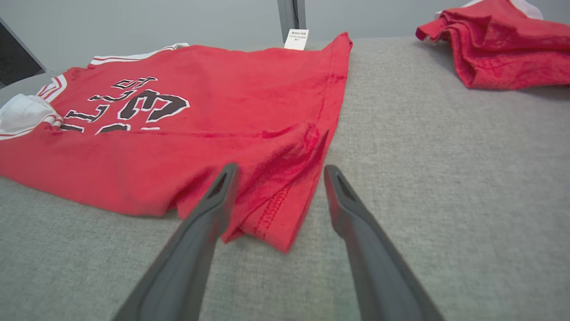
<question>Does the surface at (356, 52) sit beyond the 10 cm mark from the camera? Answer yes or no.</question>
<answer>yes</answer>
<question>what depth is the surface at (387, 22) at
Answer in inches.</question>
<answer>The camera is 20.4 in from the surface at (387, 22).</answer>
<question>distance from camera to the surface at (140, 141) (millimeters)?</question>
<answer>It's roughly 173 mm from the lens.</answer>
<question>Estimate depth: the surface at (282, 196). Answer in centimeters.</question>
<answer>Maybe 12.9 cm.</answer>
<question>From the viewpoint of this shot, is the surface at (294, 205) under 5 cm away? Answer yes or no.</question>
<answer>no</answer>
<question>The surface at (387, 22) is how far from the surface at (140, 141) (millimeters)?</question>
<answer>roughly 594 mm</answer>
